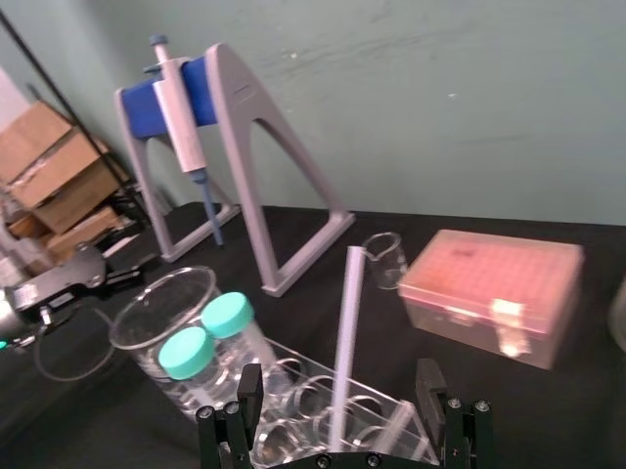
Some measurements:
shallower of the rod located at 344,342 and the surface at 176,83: the rod located at 344,342
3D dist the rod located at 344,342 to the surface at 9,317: 39.5 centimetres
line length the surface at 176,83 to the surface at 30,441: 42.6 centimetres
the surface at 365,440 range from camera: 25.4 centimetres
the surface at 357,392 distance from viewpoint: 23.9 centimetres
